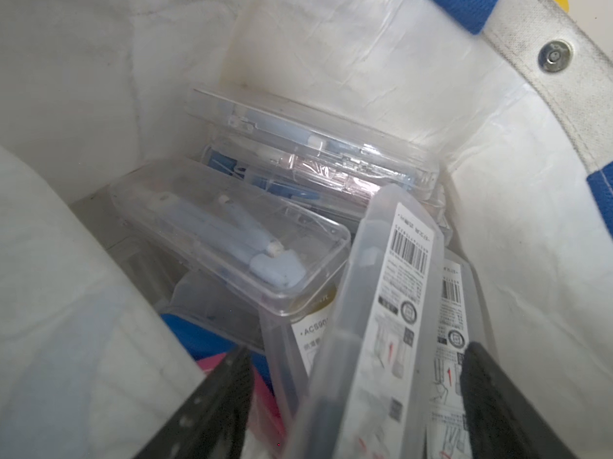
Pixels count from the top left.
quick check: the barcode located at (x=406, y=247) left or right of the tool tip right
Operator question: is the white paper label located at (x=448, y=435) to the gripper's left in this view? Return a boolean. false
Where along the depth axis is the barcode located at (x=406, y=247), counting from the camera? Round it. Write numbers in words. six inches
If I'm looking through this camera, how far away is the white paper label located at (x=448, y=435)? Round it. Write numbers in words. five inches
